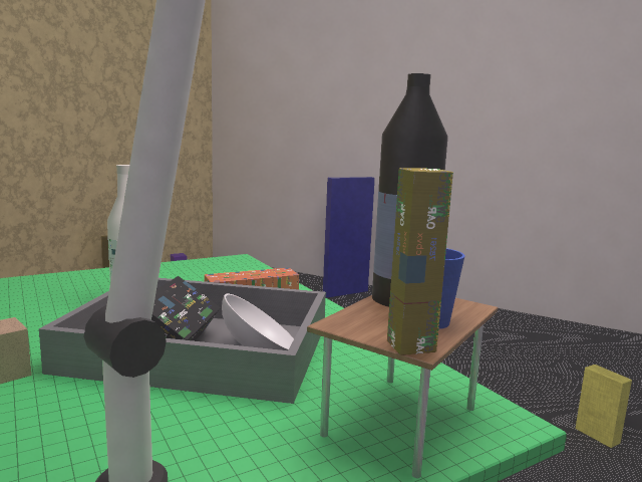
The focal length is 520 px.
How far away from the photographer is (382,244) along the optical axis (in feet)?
2.312

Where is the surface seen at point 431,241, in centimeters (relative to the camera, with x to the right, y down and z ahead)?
(11.6, 0.1, 53.8)

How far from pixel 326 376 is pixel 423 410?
0.132 meters

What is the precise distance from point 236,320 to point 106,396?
0.333 m

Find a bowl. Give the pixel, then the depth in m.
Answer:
(256, 320), 0.951 m

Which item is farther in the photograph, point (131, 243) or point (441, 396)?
point (441, 396)

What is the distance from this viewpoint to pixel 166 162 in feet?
1.542

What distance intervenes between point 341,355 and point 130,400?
1.564 feet

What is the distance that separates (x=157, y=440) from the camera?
0.648 meters

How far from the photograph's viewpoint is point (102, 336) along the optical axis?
18.46 inches

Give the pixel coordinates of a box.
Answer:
(418, 259)

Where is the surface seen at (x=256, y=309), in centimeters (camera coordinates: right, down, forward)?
(-12.0, 12.7, 95.5)

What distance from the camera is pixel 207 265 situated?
1.457m

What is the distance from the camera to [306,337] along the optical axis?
820 mm

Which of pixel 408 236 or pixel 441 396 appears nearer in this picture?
pixel 408 236

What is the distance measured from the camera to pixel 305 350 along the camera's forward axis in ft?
2.689

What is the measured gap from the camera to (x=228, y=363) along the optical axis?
2.459ft

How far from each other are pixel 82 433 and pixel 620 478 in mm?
2053

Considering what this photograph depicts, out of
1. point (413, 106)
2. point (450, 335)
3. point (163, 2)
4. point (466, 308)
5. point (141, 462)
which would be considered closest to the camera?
point (163, 2)
